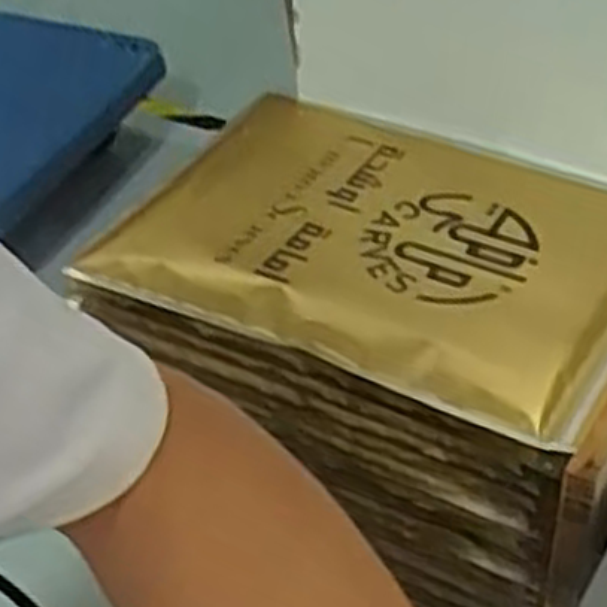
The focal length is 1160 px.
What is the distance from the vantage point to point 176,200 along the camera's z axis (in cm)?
78.6

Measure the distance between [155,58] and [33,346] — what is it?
1605mm

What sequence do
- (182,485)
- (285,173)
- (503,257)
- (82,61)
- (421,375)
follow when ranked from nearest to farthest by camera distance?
(182,485)
(421,375)
(503,257)
(285,173)
(82,61)

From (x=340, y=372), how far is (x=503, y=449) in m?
0.106

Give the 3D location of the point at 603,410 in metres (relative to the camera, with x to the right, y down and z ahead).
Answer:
(0.141, 0.050, 0.532)

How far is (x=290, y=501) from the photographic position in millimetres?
384

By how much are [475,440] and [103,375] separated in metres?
0.325

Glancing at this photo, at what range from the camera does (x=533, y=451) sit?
2.015 ft

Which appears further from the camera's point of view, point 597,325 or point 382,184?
point 382,184

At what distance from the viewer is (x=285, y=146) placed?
0.819m

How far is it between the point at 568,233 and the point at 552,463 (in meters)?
0.179

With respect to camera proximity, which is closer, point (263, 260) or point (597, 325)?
point (597, 325)

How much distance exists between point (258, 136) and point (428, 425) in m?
0.271

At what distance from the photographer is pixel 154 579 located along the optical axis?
366 millimetres

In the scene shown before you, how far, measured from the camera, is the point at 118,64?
74.88 inches

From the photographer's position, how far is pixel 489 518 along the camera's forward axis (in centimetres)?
66.8

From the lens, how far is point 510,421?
61.4 cm

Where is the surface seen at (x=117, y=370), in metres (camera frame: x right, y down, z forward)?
(-0.057, 0.021, 0.364)

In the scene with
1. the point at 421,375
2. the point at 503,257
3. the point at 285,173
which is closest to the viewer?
the point at 421,375

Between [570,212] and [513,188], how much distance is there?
4.2 cm

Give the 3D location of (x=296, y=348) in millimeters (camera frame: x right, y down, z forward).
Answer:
(-4, 26, 679)

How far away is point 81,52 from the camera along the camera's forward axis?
190.4cm

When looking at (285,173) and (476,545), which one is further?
(285,173)
